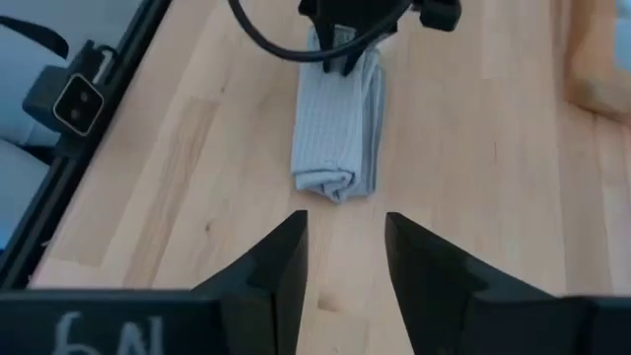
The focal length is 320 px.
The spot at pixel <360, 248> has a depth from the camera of 0.306 meters.
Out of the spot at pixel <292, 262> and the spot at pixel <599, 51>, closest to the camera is the spot at pixel <292, 262>.
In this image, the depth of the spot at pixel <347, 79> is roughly 0.338 meters.
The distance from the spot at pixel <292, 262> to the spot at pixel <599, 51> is 0.457 meters.
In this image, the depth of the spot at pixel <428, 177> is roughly 0.340 meters.
